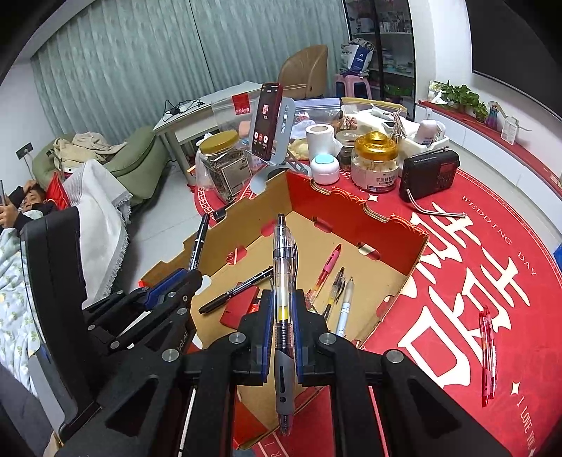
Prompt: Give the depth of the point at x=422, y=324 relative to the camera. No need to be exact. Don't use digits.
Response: Twenty-two centimetres

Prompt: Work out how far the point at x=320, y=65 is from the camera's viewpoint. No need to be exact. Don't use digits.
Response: One hundred twenty-one centimetres

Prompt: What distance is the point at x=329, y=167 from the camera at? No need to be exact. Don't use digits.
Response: Forty-two centimetres

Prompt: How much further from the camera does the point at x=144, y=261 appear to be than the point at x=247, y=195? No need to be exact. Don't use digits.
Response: Fifty-seven centimetres

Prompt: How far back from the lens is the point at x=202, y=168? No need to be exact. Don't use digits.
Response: Sixty-three centimetres

